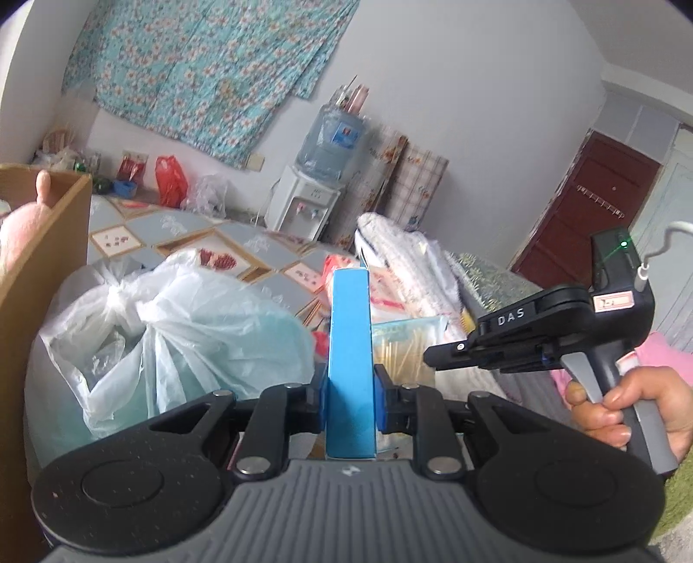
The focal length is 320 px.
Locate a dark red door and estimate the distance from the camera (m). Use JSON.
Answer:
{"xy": [581, 217], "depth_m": 2.138}

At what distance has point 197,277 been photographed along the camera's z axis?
0.191 metres

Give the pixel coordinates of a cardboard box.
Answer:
(39, 269)

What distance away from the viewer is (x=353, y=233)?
5.722 feet

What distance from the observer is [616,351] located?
0.574 feet

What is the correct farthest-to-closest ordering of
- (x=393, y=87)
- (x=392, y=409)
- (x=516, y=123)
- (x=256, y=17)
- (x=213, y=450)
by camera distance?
(x=516, y=123)
(x=393, y=87)
(x=256, y=17)
(x=392, y=409)
(x=213, y=450)

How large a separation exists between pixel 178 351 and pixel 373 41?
176.8 cm

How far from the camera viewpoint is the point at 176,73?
1.137m

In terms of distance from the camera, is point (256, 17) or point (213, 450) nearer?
point (213, 450)

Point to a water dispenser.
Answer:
(312, 191)

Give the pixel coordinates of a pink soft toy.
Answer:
[22,225]

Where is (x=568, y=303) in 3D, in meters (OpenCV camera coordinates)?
(0.137, 0.012, 0.174)

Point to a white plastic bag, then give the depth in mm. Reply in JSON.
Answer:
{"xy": [173, 338], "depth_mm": 158}

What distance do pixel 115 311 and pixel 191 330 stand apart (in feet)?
0.159

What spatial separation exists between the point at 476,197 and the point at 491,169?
23.1 centimetres

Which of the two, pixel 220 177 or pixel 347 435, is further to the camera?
pixel 220 177

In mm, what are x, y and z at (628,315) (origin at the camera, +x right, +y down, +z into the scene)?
(186, 20, 160)

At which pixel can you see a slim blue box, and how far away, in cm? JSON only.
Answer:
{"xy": [350, 347], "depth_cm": 13.9}

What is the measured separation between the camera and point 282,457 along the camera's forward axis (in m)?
0.063

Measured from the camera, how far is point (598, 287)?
0.595 feet

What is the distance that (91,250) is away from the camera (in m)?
0.304

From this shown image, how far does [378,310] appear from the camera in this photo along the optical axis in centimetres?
39.9

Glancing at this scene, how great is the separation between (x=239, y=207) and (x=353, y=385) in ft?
5.534
